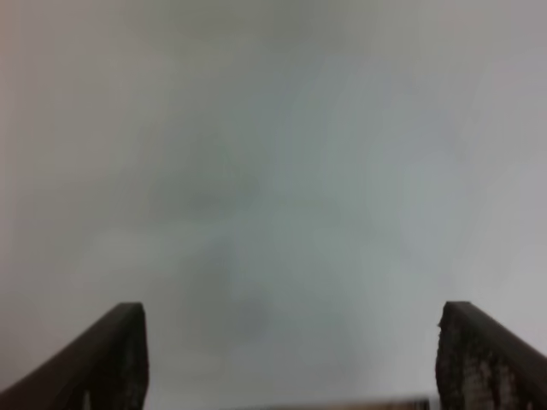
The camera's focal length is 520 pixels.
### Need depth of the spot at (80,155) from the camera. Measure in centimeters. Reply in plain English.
The camera sees the spot at (80,155) at a depth of 35.1 centimetres.

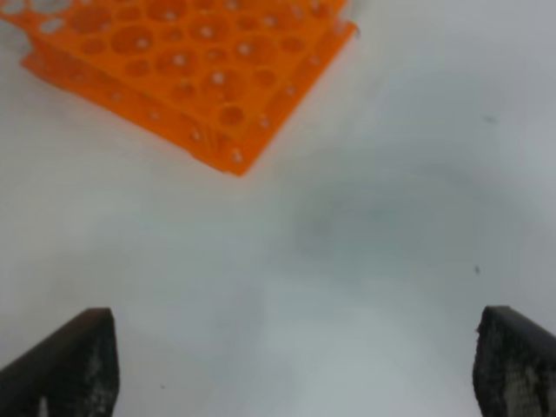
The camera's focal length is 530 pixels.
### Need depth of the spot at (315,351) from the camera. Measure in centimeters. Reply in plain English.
The camera sees the spot at (315,351) at a depth of 30.7 centimetres.

